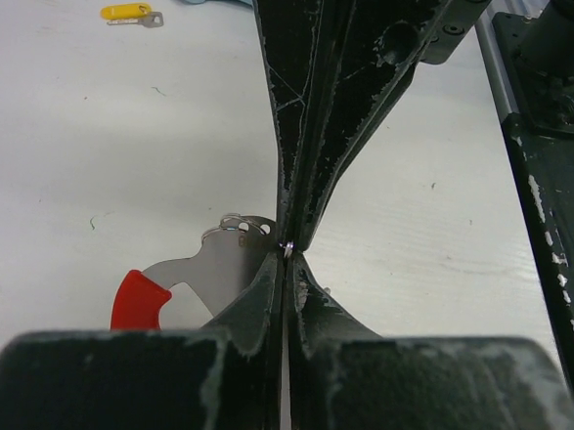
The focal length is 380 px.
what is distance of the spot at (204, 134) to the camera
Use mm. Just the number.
304
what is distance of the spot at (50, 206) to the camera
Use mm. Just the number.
255
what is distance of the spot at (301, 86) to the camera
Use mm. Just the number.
94
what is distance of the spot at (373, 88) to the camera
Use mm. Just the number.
89
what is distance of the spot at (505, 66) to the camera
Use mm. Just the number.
392
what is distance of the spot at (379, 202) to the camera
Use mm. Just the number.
283
